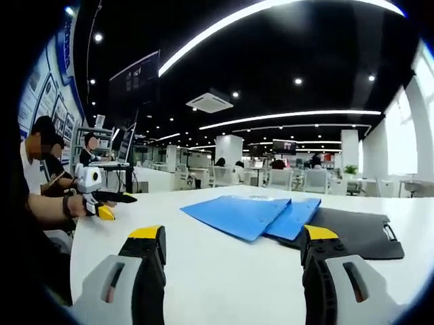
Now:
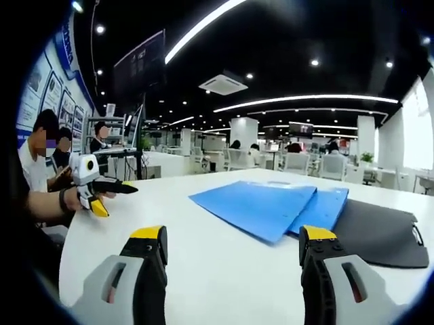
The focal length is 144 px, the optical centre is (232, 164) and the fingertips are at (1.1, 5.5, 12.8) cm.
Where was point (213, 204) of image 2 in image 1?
[202, 214]
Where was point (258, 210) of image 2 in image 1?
[240, 218]
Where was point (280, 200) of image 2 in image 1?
[258, 210]
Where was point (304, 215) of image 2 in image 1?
[278, 221]
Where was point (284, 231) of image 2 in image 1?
[261, 233]
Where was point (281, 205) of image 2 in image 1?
[258, 213]
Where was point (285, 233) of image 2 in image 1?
[262, 236]
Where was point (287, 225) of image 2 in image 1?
[263, 228]
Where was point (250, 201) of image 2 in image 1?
[234, 211]
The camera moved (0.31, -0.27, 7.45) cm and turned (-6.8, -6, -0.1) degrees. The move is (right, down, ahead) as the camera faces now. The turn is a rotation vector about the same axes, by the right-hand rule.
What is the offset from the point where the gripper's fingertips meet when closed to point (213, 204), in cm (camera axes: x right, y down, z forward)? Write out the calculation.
Same point in image 1: (202, 214)
Lens distortion: small
Corrected for the turn = (202, 214) rotated by (6.8, 6, 0.1) degrees = (218, 195)
Parallax in y = 195 - 204 = -9 px, too small to triangulate
Depth by eye ≈ 38.2 cm
Right of the camera ≈ -5.3 cm
Down from the camera ≈ 10.8 cm
Offset = (right, down, depth) - fingertips = (-5.3, 10.8, 38.2) - (1.1, 5.5, 12.8) = (-6.4, 5.3, 25.4) cm
Between the fingers? no
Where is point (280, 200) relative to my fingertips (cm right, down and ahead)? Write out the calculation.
Same point in image 1: (258, 210)
Lens distortion: small
Corrected for the turn = (258, 210) rotated by (6.8, 6, 0.1) degrees = (273, 193)
Parallax in x = 273 - 280 = -7 px, too small to triangulate
Depth by eye ≈ 34.4 cm
Right of the camera ≈ 12.1 cm
Down from the camera ≈ 9.1 cm
Offset = (right, down, depth) - fingertips = (12.1, 9.1, 34.4) - (1.1, 5.5, 12.8) = (11.0, 3.6, 21.6) cm
Between the fingers? no
